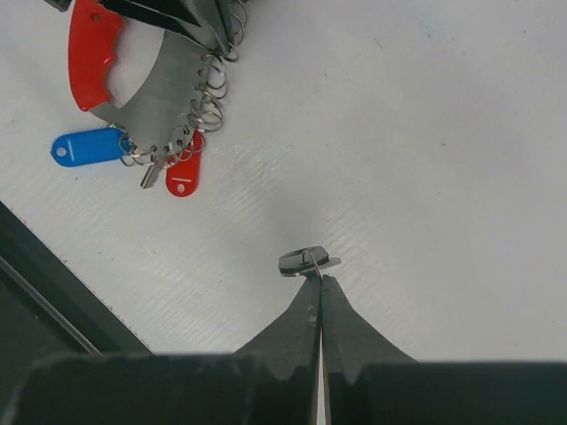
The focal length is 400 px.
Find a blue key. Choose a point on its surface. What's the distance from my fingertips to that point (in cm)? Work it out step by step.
Where the fingertips would meet: pixel (320, 284), depth ≈ 14.9 cm
Blue key: pixel (94, 145), depth ≈ 26.2 cm
Ahead = object depth − fingertip depth = 26.2 − 14.9 = 11.3 cm
Right of the fingertips ≈ -15.1 cm
Down from the fingertips ≈ -7.8 cm
Straight-line distance = √(ahead² + right² + down²) = √(11.3² + (-15.1)² + (-7.8)²) = 20.4 cm
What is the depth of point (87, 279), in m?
0.276
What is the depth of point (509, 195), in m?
0.298
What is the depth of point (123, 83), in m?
0.266
